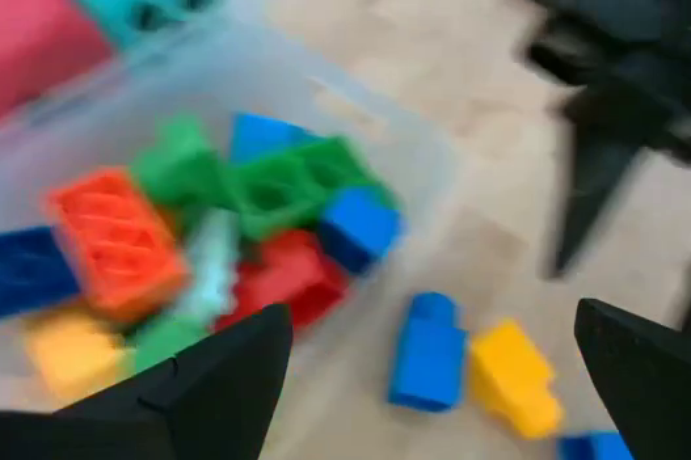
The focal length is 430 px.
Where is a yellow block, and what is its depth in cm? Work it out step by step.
Pixel: (512, 372)
Edge pixels: (477, 337), (554, 431)
Apparent size = sqrt((554 - 477)^2 + (431 - 337)^2) = 122 px
Actual size ≈ 5.9 cm
Distance = focal length * actual size / apparent size = 430 * 5.9 / 122 = 20.8 cm
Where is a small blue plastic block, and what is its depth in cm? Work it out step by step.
Pixel: (22, 279)
Edge pixels: (5, 233), (25, 309)
Apparent size = sqrt((25 - 5)^2 + (309 - 233)^2) = 79 px
Actual size ≈ 3.1 cm
Distance = focal length * actual size / apparent size = 430 * 3.1 / 79 = 16.9 cm
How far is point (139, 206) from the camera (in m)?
0.189
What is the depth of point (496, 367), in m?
0.217
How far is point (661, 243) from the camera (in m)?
0.314
